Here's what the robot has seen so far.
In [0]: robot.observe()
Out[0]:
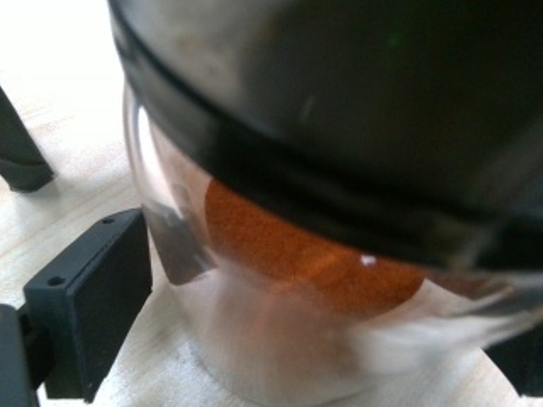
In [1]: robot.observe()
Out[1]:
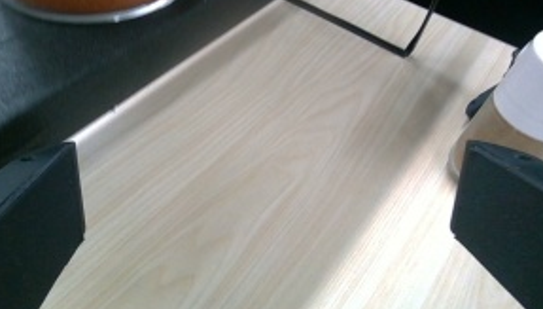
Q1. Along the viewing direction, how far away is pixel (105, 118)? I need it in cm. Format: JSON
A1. {"answer_cm": 33.2}

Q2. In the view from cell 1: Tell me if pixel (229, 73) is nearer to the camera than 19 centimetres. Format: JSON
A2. {"answer": false}

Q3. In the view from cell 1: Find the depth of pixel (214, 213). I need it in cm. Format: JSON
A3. {"answer_cm": 29.1}

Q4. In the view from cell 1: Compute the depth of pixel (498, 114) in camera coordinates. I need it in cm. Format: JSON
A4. {"answer_cm": 28.1}

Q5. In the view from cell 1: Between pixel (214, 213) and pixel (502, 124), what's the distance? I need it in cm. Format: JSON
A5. {"answer_cm": 19.8}

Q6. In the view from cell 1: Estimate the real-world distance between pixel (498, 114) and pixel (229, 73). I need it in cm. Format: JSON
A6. {"answer_cm": 22.1}

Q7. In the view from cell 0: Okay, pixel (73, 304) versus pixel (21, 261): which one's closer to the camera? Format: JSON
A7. {"answer": "pixel (73, 304)"}

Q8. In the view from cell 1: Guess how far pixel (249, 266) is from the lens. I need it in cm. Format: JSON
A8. {"answer_cm": 27.0}

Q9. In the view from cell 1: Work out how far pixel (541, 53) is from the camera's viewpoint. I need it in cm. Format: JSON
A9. {"answer_cm": 24.7}

